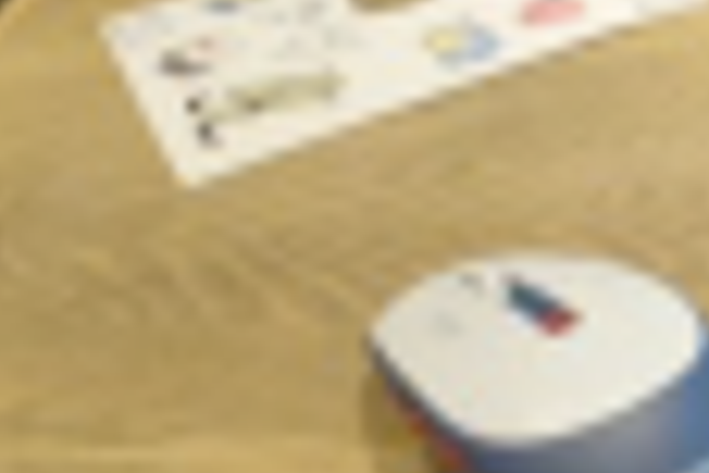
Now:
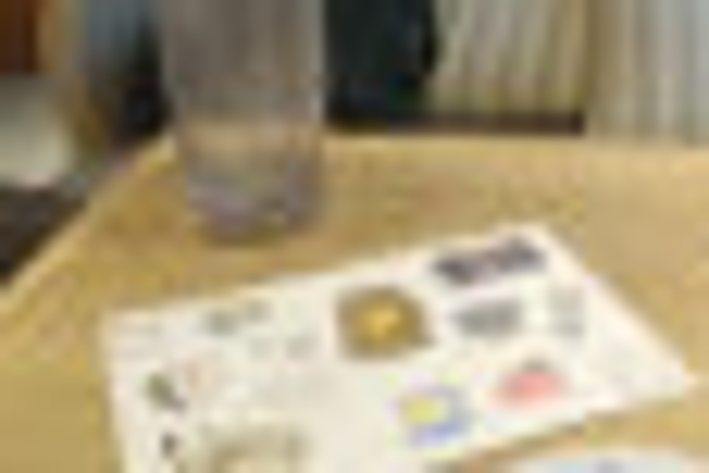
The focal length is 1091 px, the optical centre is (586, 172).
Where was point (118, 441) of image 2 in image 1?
[140, 111]
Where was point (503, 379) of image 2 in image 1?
[522, 8]
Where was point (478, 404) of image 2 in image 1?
[502, 30]
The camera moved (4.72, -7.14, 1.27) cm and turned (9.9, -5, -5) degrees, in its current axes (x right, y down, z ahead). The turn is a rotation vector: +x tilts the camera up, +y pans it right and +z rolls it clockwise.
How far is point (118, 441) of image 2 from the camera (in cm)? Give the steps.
In image 1: (140, 111)
Lens distortion: too large to triangulate
Depth by eye ≈ 38.4 cm
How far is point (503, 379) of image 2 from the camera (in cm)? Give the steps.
In image 1: (522, 8)
Lens distortion: small
Without the rotation = (522, 8) rotated by (-9.9, 5, 5) degrees = (624, 197)
Parallax in y = 197 − 379 = -182 px
Pixels from centre = 197 − 172 = 25 px
Depth = (focal length × move down − pixels from centre × move ahead) / parallax = (1091 × (-7.14) − 25 × 1.27) / (-182) = (-7789.74 − 31.75) / (-182) = -7821.49 / (-182) = 43.0 cm
